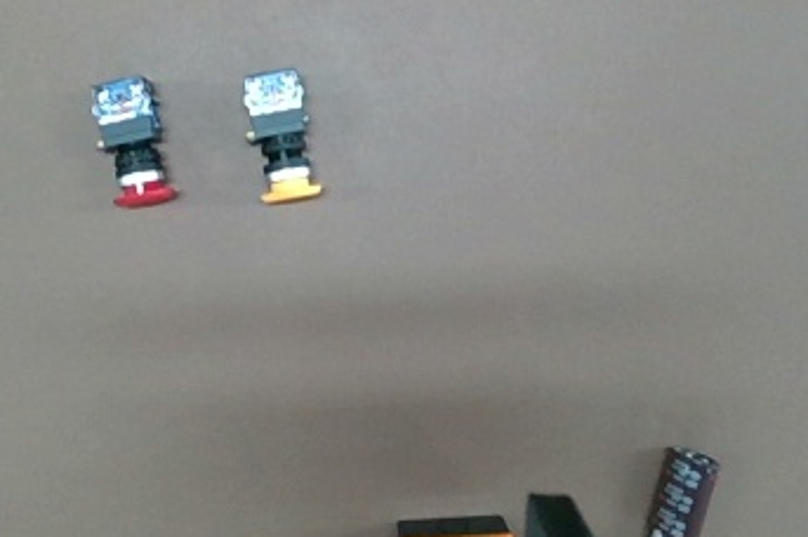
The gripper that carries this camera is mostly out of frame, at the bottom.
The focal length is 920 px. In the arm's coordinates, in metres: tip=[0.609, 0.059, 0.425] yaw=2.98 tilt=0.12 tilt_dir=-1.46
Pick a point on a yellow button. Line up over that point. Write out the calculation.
Yellow button: at (281, 140)
Spot straight below the gripper: (326, 275)
Offset right in the image ~ -0.025 m
Offset up in the image ~ 0.087 m
Image right, in the arm's axes = (cos(yaw), sin(yaw)) = (cos(2.98), sin(2.98)) = (-0.987, 0.161)
Image up, in the arm's axes = (-sin(yaw), cos(yaw)) = (-0.161, -0.987)
Move = offset right * image right + offset up * image up = -0.025 * (-0.987, 0.161) + 0.087 * (-0.161, -0.987) = (0.011, -0.090) m
New position = tip + move = (0.609, 0.059) + (0.011, -0.090) = (0.620, -0.031) m
Length of the move = sqrt(0.011**2 + (-0.090)**2) = 0.091 m
Lined up before the move (within 0.02 m)? 0.091 >= 0.02, so no
